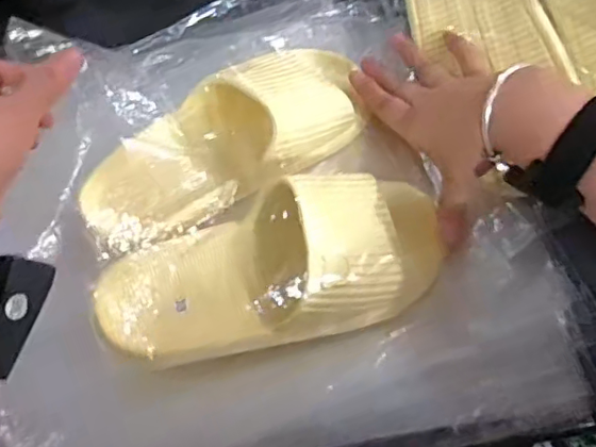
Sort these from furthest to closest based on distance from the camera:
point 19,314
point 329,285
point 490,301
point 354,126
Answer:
point 354,126 → point 490,301 → point 329,285 → point 19,314

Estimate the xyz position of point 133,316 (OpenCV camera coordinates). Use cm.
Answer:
(-10.2, 5.8, 37.7)

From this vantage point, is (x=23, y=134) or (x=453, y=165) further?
(x=453, y=165)

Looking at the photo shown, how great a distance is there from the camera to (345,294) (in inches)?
15.37

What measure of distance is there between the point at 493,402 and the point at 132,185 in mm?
299

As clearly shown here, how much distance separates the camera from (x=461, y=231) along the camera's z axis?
0.43 meters

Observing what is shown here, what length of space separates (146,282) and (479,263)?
0.23 meters

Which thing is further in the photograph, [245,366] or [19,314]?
[245,366]

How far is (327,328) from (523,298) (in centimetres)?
14.1

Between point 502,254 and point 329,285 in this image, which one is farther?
point 502,254

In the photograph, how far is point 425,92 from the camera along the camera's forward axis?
45.6cm

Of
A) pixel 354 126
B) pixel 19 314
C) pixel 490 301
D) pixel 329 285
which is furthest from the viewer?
pixel 354 126

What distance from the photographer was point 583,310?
416 millimetres

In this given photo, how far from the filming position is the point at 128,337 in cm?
37.3

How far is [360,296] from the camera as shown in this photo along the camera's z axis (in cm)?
39.7

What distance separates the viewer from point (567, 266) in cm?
42.3

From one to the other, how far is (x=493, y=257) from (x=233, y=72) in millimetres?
229

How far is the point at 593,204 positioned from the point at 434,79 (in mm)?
165

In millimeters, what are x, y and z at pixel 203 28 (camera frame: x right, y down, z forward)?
(-79, -163, 507)

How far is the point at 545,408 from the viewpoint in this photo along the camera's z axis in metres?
0.40

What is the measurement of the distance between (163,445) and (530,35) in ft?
1.29

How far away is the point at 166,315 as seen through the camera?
15.99 inches

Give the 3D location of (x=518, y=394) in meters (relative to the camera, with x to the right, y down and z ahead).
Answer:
(0.148, 0.115, 0.407)
